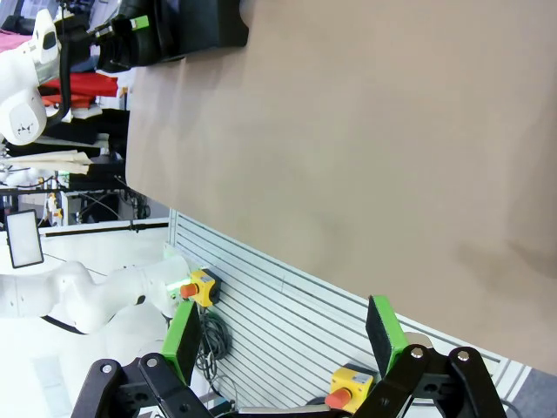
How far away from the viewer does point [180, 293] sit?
approximately 81.7 cm
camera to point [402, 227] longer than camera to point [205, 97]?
no
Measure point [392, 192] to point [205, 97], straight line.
approximately 43.5 cm
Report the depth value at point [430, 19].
approximately 30.7 cm
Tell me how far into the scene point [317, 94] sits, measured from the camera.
approximately 43.3 cm
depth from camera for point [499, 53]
approximately 25.9 cm
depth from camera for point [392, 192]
approximately 37.2 cm
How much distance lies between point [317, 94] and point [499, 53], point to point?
approximately 25.8 cm
